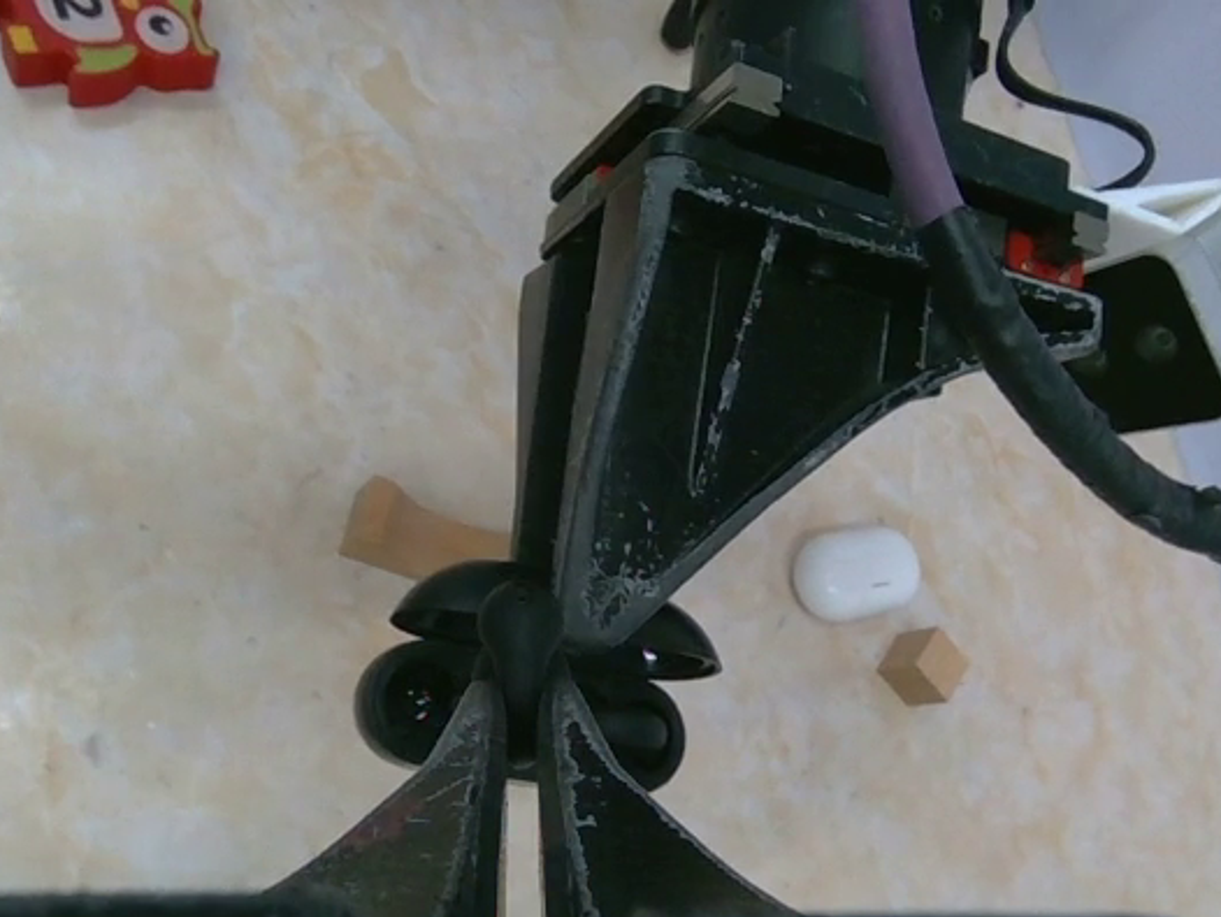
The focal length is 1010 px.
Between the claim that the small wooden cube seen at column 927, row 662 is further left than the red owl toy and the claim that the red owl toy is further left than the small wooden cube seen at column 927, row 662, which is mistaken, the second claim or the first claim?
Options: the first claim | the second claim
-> the first claim
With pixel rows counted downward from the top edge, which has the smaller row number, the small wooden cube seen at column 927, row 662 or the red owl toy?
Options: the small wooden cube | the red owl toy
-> the red owl toy
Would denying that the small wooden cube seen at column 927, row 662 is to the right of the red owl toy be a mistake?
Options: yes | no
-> yes
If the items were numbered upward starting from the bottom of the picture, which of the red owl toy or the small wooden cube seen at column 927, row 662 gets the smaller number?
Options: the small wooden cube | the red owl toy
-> the small wooden cube
